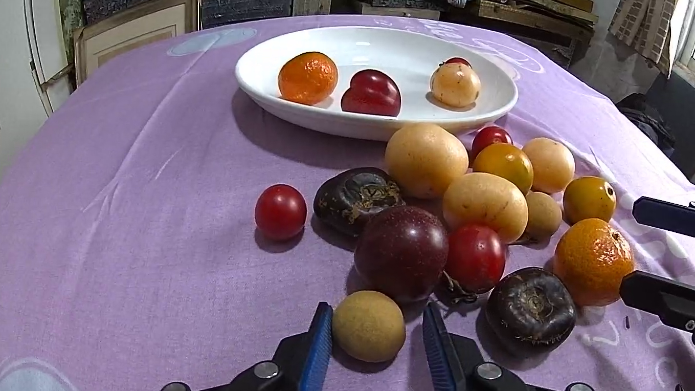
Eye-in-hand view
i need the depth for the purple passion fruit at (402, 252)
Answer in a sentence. The z-distance from the camera to the purple passion fruit at (402, 252) is 11.7 cm.
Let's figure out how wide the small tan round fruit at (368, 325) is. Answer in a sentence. A gripper closing on the small tan round fruit at (368, 325) needs an opening of about 2.7 cm.
